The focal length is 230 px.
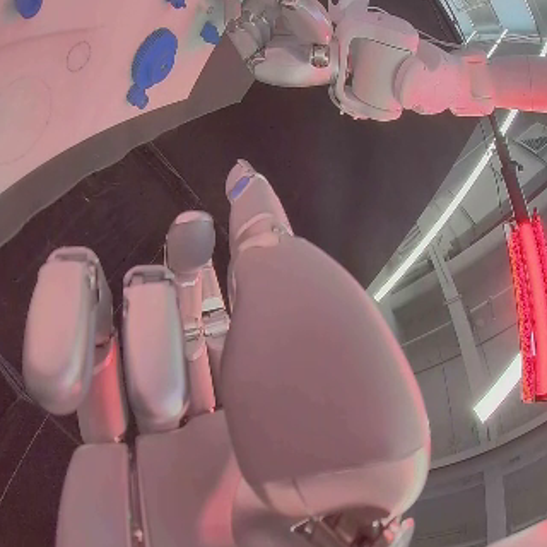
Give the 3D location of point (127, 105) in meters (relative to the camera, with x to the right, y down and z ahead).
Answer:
(-0.174, -0.165, 0.214)

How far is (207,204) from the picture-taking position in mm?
869

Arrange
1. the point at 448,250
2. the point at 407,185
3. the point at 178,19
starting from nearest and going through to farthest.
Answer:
the point at 178,19, the point at 407,185, the point at 448,250

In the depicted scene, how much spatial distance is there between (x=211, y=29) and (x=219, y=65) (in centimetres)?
15.0

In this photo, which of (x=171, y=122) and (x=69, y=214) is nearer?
(x=171, y=122)

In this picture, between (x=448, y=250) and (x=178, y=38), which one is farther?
(x=448, y=250)

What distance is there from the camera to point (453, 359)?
221.2cm

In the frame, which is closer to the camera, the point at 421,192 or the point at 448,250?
the point at 421,192

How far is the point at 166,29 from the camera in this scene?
0.174 meters

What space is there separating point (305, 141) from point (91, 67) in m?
1.062

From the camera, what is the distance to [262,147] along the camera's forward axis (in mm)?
1044

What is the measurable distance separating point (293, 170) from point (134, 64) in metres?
1.010

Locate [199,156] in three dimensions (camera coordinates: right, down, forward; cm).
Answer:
(-29.6, -38.0, 85.2)

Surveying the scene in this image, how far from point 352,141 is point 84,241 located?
1.214 meters

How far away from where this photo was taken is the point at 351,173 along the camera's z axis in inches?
45.43

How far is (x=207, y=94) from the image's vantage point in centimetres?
42.9

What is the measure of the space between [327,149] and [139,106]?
1042 mm

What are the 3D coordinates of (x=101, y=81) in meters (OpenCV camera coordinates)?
(-0.160, -0.147, 0.150)

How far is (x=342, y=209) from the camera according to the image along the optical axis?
48.52 inches

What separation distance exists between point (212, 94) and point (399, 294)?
331.3 cm

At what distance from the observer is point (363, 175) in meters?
1.160

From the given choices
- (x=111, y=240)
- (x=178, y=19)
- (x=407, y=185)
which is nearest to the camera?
(x=178, y=19)

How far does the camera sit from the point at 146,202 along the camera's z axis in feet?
2.286
